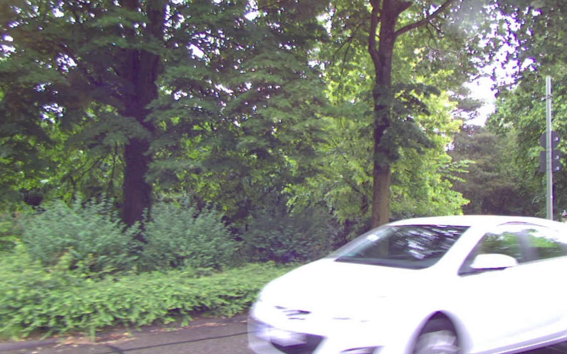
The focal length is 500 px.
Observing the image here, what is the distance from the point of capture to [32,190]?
20746 millimetres

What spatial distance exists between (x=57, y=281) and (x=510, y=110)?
29225mm

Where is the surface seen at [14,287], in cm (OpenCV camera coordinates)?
(-326, 128, 572)

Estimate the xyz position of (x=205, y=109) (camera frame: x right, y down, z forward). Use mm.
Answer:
(-1502, -1243, 9469)

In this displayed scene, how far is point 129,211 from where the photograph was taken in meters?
13.1

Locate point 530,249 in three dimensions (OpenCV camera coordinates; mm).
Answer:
(2389, 687, 4970)

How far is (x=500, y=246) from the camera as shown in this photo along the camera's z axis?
4.96m

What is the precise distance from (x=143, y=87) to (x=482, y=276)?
10.4 metres

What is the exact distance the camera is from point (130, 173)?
1306 cm

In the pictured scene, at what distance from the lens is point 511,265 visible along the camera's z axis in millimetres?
4818

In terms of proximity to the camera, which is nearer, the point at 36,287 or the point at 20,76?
the point at 36,287

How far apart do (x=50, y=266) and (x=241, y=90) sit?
4.35 m

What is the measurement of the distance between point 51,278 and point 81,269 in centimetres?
82

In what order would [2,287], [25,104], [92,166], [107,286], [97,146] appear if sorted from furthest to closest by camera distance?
[92,166] > [25,104] > [97,146] > [107,286] > [2,287]

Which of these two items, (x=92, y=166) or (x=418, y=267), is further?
(x=92, y=166)

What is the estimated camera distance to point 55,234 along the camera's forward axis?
7029 mm

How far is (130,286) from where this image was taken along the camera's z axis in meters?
6.71

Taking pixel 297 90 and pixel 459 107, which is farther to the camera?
pixel 459 107

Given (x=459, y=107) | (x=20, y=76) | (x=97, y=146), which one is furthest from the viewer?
(x=459, y=107)

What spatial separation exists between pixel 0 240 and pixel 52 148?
375 inches

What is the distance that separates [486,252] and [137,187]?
1019 centimetres

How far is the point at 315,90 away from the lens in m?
8.55

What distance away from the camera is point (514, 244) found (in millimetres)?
5240
